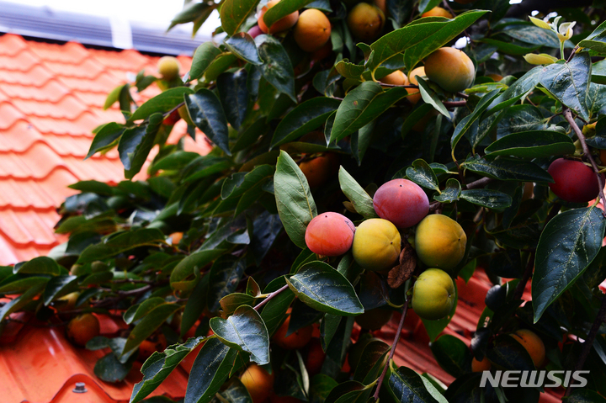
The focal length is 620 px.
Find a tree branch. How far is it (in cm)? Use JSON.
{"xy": [586, 151], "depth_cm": 65.1}
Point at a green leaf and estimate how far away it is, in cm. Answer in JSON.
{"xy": [418, 39], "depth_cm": 70.6}
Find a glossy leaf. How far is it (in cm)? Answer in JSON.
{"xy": [565, 253], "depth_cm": 62.5}
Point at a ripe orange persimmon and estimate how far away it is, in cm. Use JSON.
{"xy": [311, 30], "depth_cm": 89.5}
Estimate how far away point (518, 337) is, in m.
0.822
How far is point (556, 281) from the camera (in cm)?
61.5
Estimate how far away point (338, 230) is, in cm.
65.1
